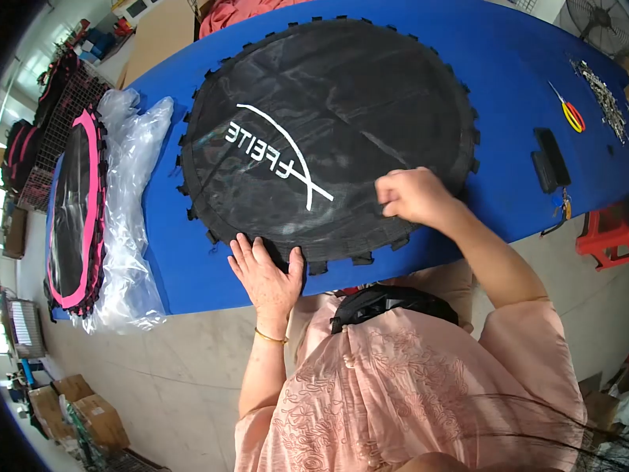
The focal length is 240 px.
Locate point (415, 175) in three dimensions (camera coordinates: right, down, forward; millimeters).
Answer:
(152, -92, 337)

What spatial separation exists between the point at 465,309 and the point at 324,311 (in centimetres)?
35.4

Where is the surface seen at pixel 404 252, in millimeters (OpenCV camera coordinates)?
(159, 30, 408)

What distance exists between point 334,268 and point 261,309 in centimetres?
15.3

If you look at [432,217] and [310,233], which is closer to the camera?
[432,217]

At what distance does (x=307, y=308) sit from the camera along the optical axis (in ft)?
1.879

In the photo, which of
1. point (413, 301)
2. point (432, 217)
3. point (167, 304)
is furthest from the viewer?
point (167, 304)

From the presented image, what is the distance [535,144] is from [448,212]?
0.427m

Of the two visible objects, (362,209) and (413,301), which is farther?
(362,209)

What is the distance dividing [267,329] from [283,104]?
0.491 metres

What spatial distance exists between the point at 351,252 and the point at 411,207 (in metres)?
0.143

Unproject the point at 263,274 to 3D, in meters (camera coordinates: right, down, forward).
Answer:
(-0.089, 0.066, 0.411)

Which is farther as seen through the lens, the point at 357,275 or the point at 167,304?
the point at 167,304

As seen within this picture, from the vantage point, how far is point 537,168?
0.375 metres

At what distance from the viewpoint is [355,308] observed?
1.466 ft

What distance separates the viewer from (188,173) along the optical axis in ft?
1.689

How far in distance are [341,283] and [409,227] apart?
6.31 inches

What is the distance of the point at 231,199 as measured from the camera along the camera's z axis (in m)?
0.493

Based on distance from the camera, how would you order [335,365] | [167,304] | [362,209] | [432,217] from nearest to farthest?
[335,365]
[432,217]
[362,209]
[167,304]

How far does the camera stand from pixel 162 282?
0.508 metres

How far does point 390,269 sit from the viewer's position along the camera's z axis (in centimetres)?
41.0

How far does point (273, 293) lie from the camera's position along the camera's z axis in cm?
40.5

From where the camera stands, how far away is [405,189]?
34.2 centimetres
